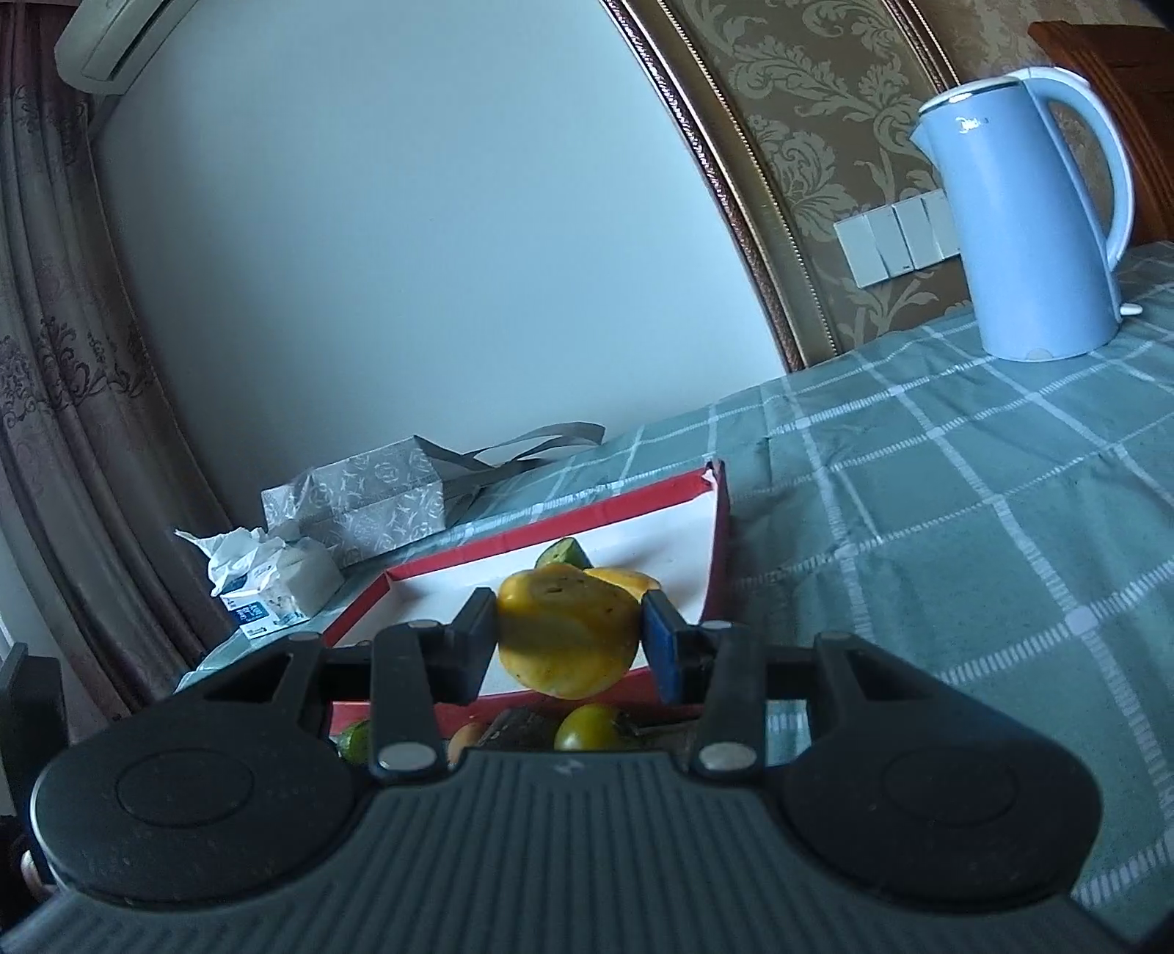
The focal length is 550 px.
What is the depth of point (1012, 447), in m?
0.248
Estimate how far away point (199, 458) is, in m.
1.127
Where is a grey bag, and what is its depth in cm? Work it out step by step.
Pixel: (365, 505)
Endpoints: (422, 438), (451, 524)
Span in pixels = sqrt((451 - 422)**2 + (524 - 438)**2) = 91 px
Real span ~ 10.3 cm
Depth = focal length * real span / span in pixels = 550 * 10.3 / 91 = 62.3 cm
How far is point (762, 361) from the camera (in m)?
0.733
